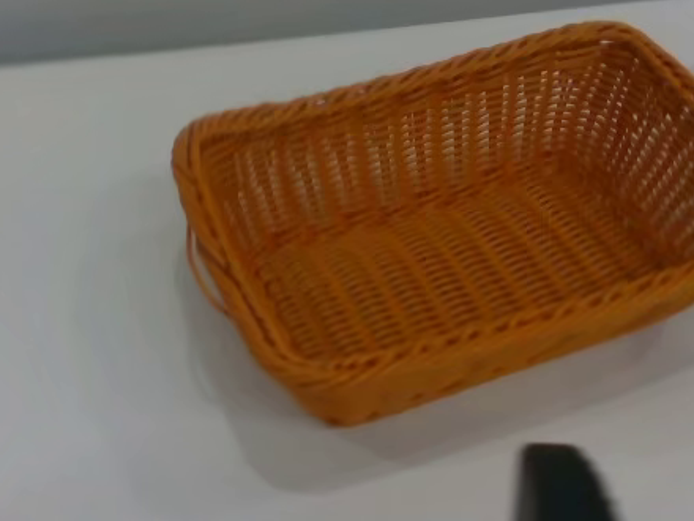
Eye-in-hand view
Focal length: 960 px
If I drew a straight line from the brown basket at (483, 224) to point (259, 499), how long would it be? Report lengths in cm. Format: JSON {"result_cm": 22.6}
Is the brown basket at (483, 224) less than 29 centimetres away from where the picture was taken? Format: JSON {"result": false}
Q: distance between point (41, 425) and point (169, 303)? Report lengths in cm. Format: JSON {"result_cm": 10.1}
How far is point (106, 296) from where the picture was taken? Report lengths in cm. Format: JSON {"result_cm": 58.0}
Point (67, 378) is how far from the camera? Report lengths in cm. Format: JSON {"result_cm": 54.4}
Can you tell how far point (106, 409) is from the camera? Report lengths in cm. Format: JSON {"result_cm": 53.0}
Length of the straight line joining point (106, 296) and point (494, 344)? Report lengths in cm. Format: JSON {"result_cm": 25.3}
